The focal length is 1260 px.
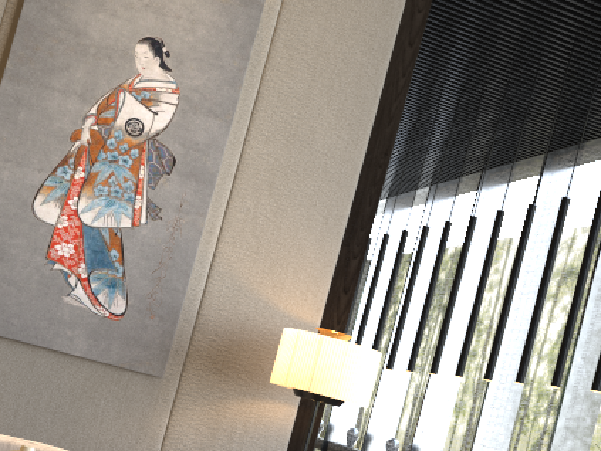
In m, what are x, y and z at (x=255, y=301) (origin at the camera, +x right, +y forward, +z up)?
(-0.17, 4.89, -0.30)

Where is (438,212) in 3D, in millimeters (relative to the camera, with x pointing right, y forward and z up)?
(1554, 14195, 151)

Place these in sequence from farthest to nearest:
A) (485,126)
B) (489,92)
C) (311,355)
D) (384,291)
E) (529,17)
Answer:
(384,291)
(485,126)
(489,92)
(529,17)
(311,355)

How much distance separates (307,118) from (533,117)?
5946 mm

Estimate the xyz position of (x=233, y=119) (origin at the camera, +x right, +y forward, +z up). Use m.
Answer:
(-0.25, 4.92, 0.40)

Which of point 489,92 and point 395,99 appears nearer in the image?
point 395,99

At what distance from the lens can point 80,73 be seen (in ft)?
15.6

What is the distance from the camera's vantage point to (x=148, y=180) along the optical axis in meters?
4.78

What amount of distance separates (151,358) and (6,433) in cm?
59

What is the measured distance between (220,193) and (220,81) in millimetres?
421

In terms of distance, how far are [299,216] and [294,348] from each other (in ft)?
2.16

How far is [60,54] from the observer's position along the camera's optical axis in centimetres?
473

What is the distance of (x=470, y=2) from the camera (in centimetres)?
849

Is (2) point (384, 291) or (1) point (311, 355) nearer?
(1) point (311, 355)

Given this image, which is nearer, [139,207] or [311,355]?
[311,355]

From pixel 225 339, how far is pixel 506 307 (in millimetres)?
4103

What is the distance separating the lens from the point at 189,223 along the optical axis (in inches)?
189

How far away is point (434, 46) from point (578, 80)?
111 centimetres

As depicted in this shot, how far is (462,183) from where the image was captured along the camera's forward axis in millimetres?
13731

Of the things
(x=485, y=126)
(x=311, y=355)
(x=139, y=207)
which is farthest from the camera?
(x=485, y=126)

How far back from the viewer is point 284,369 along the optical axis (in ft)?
14.8

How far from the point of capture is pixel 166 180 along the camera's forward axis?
15.7ft

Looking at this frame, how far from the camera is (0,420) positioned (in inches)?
181
